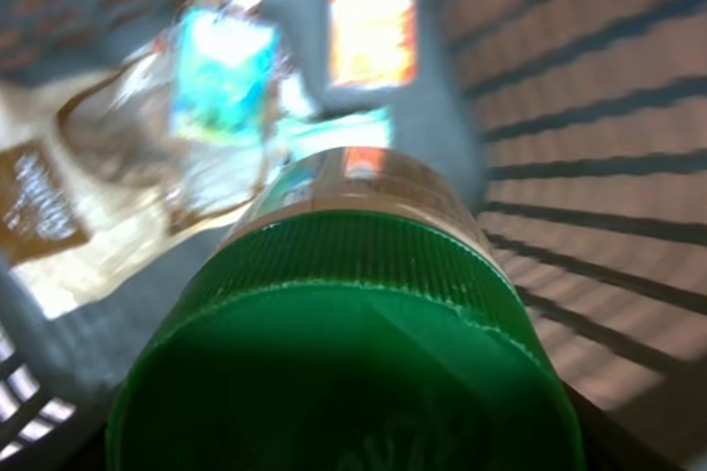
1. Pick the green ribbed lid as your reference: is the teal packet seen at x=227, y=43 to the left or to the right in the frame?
left
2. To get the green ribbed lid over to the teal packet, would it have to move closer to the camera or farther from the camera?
farther
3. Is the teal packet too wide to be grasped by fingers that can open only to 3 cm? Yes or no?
Yes
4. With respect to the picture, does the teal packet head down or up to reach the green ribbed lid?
down
